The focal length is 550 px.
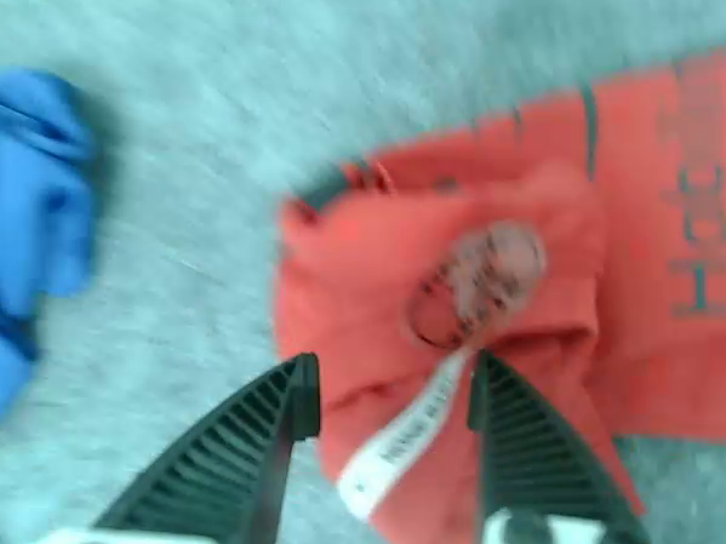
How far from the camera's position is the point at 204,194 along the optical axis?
189 mm

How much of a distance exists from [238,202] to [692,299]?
0.152 m

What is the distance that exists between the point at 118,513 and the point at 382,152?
13.0cm

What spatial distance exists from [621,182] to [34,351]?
211 millimetres

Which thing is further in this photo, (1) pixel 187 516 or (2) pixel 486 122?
(2) pixel 486 122

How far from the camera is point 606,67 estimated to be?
175 mm

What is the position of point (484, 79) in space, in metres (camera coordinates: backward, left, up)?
(-0.178, -0.039, 0.061)

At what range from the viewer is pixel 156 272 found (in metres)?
0.194

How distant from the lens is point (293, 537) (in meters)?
0.200

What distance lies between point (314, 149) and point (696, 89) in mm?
120

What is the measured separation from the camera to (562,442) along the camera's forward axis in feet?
0.319

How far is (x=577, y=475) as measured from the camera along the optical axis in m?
0.090

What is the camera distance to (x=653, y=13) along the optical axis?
0.172 metres

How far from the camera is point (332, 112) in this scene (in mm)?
181

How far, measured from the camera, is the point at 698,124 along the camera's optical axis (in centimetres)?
17.4

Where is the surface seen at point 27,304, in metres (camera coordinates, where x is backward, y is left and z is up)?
(-0.201, 0.123, -0.012)

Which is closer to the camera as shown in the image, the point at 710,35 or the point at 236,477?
the point at 236,477

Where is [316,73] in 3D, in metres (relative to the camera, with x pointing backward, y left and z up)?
(-0.179, 0.015, 0.064)

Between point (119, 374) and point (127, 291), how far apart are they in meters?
0.030

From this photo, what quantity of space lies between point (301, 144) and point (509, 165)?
0.068 metres

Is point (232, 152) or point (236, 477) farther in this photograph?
point (232, 152)
